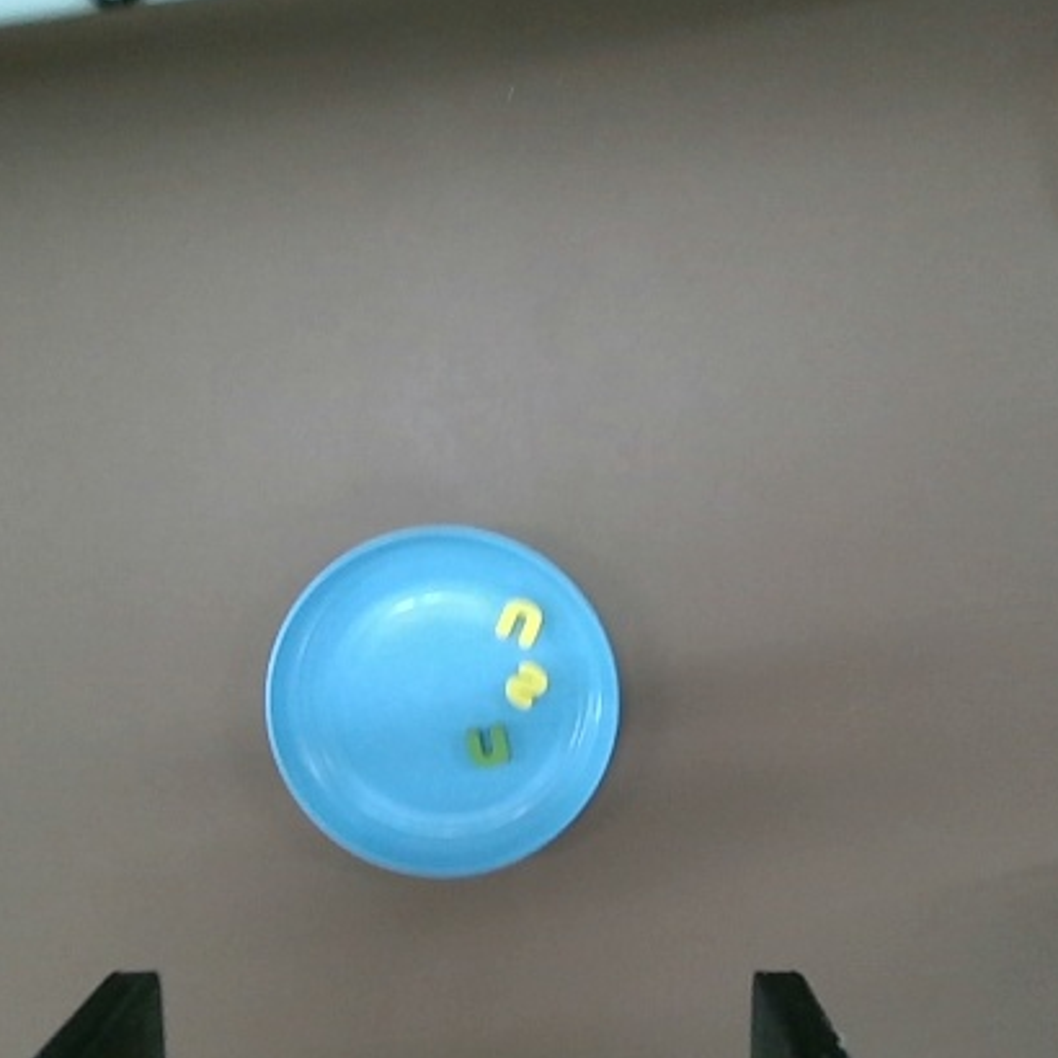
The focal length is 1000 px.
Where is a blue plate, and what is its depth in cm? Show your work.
Position in the image: (445, 682)
Opposite edges: (267, 701), (618, 701)
Span in the image = 618 - 267 = 351 px
True span ~ 19.7 cm
Depth = focal length * true span / span in the image = 1000 * 19.7 / 351 = 56.1 cm
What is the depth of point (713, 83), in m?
0.559
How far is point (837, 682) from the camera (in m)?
0.588
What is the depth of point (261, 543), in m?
0.577
